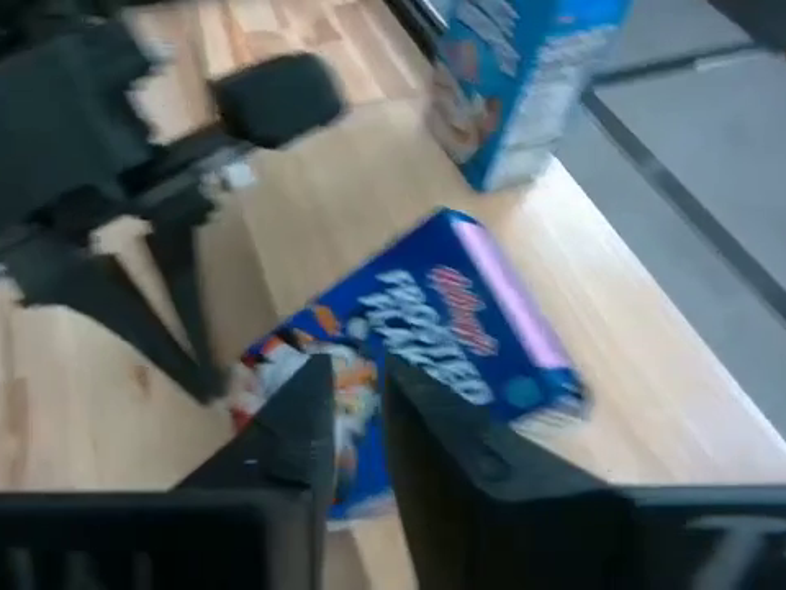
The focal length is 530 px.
How far must you still advance to be level with the blue cereal box near (434, 305)? Measure in inches. Digits only.
2.3
If you want to line up with the blue cereal box near (434, 305), is it a left or a right move?
right
